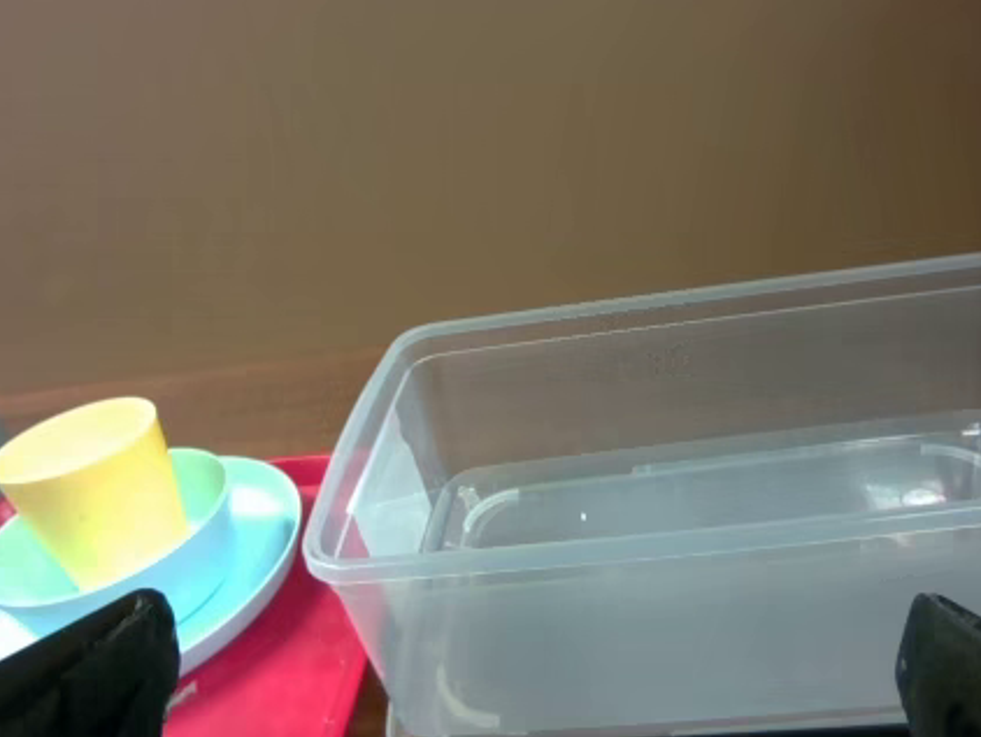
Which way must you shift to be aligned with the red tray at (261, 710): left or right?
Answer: Left
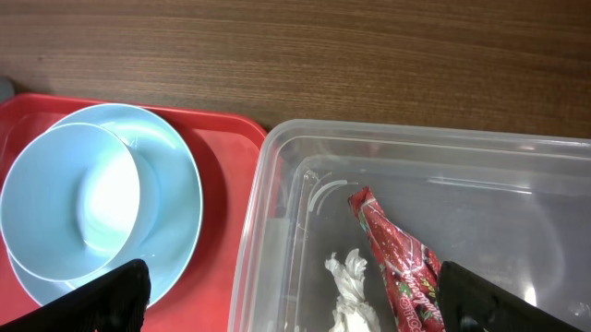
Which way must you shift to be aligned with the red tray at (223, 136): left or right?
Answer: Left
